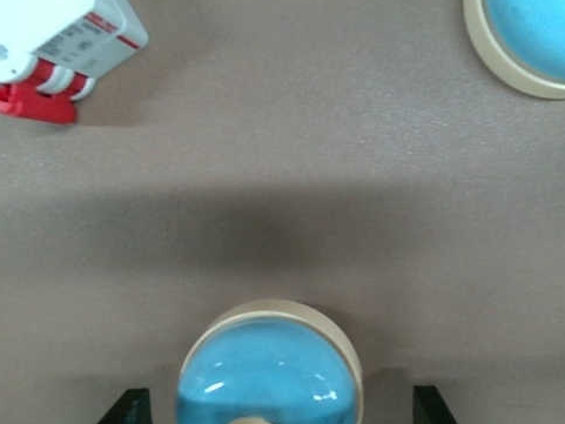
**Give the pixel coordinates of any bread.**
Can't see any bread.

